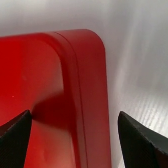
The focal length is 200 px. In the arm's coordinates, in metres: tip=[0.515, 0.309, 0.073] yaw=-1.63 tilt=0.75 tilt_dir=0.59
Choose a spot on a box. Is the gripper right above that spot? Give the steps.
Box: pixel (7, 82)
Spot straight below the gripper: (74, 115)
Gap right in the image ≈ -0.050 m
Gap up in the image ≈ 0.023 m
Image right, in the arm's axes = (cos(yaw), sin(yaw)) = (cos(-1.63), sin(-1.63)) = (-0.059, -0.998)
Image up, in the arm's axes = (-sin(yaw), cos(yaw)) = (0.998, -0.059)
Move = gap right × image right + gap up × image up = -0.050 × (-0.059, -0.998) + 0.023 × (0.998, -0.059) = (0.026, 0.049) m
New position = tip + move = (0.515, 0.309) + (0.026, 0.049) = (0.541, 0.358) m
Distance to move = √(0.026² + 0.049²) = 0.055 m
Lined up (within 0.02 m)? 0.055 ≥ 0.02, so no
